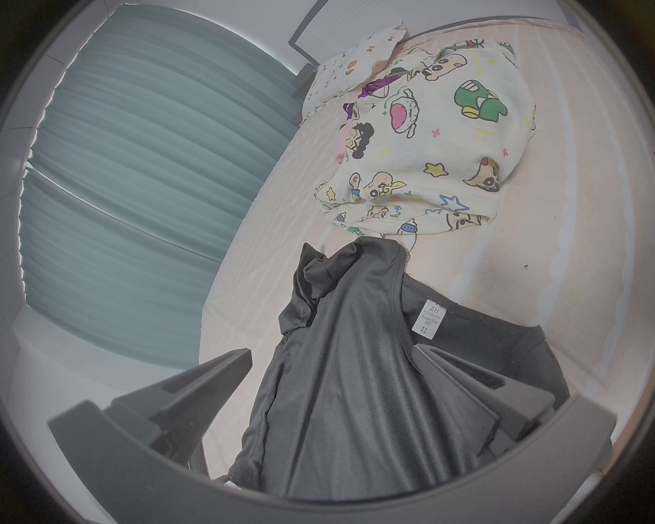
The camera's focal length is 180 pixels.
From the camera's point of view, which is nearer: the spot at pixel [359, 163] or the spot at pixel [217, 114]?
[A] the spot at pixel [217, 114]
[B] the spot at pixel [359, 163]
[B]
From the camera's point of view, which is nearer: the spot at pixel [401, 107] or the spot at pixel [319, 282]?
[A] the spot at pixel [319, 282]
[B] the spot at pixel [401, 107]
[B]
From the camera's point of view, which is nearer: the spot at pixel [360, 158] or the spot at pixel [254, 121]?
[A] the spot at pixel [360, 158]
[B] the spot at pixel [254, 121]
[A]
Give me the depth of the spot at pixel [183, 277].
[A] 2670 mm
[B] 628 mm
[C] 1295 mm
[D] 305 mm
[C]
